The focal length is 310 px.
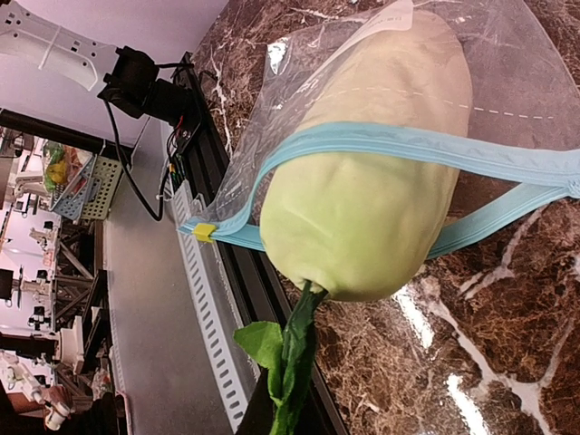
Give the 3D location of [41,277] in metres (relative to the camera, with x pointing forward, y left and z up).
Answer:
(2.755, 2.738, -0.680)

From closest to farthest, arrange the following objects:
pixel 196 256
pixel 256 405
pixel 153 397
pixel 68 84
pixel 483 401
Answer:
pixel 256 405, pixel 483 401, pixel 196 256, pixel 153 397, pixel 68 84

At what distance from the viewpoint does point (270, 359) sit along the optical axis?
8.2 cm

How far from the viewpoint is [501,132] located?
0.459ft

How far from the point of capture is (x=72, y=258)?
3.097 metres

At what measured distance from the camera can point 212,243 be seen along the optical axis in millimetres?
324

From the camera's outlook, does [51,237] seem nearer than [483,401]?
No

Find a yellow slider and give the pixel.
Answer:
[204,233]

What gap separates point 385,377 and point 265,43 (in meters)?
0.372

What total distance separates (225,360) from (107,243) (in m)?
0.613

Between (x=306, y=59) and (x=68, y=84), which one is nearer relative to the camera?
(x=306, y=59)

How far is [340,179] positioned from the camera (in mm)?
84

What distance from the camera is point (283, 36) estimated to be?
0.321 metres

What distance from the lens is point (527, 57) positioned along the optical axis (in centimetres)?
12.8

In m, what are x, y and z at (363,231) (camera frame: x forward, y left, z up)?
(0.083, -0.022, -0.004)

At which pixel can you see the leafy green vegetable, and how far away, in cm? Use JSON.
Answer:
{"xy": [289, 359], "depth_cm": 7.6}

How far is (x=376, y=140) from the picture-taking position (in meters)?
0.085

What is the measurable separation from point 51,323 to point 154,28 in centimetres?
338.0

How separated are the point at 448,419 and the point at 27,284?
366.5 cm
